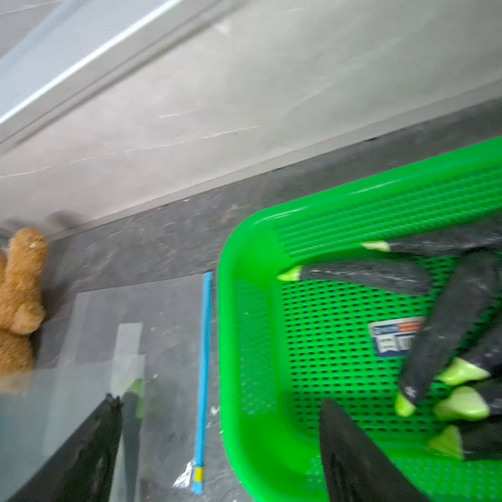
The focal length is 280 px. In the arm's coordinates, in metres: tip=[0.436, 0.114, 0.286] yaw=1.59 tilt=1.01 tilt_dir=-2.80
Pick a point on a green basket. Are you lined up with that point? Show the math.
Green basket: at (269, 218)
Where the gripper would land if lowered straight down: (333, 408)
Offset right in the image ≈ -0.026 m
Offset up in the image ≈ 0.178 m
Image right, in the arm's axes = (cos(yaw), sin(yaw)) = (cos(1.59), sin(1.59)) = (-0.019, 1.000)
Image up, in the arm's axes = (-sin(yaw), cos(yaw)) = (-1.000, -0.019)
Move = offset right × image right + offset up × image up = -0.026 × (-0.019, 1.000) + 0.178 × (-1.000, -0.019) = (-0.178, -0.029) m
Target = tip + move = (0.436, 0.114) + (-0.178, -0.029) = (0.258, 0.085) m
Length of the move = √((-0.178)² + (-0.029)²) = 0.180 m
Lined up (within 0.02 m)? 0.180 ≥ 0.02, so no
